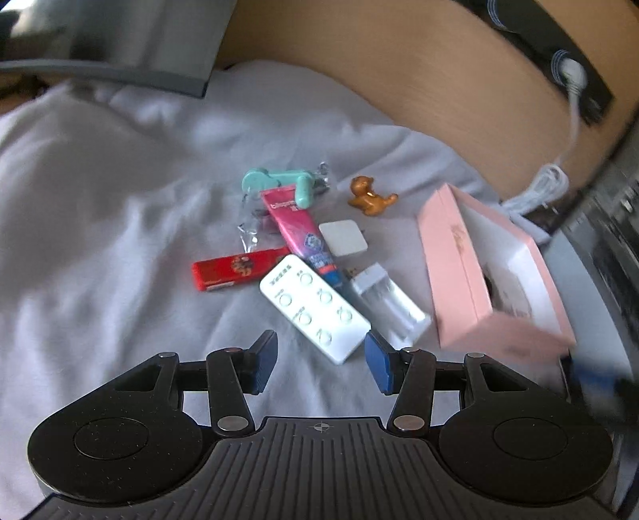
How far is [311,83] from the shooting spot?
0.981 ft

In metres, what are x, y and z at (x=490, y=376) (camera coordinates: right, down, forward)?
(0.051, 0.033, 0.075)

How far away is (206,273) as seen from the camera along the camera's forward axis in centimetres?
20.1

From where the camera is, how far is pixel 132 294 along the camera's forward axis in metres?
0.171

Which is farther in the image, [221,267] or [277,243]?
[277,243]

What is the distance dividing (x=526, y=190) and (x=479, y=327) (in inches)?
14.15

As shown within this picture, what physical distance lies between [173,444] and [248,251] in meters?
0.196

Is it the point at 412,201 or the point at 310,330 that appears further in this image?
the point at 412,201

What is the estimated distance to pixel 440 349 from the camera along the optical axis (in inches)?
10.19

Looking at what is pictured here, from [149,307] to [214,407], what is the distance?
13.8 cm

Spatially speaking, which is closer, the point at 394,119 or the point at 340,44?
the point at 340,44

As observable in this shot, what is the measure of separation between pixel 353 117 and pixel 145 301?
0.973ft

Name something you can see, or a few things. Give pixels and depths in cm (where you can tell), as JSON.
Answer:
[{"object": "clear case", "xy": [389, 306]}, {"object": "white remote", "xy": [313, 308], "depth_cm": 21.5}, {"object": "grey cloth", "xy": [100, 248], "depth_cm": 17.9}, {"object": "pink tube", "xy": [299, 236], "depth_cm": 24.2}, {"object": "red pack", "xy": [235, 268], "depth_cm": 21.4}, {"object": "white charger", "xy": [343, 239], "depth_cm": 26.5}]

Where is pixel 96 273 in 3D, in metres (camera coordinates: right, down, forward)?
(-0.158, 0.006, 0.167)

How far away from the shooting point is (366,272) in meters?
0.261

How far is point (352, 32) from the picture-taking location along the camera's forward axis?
289mm

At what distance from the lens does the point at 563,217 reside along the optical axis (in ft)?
1.211

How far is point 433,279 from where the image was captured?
0.308 m
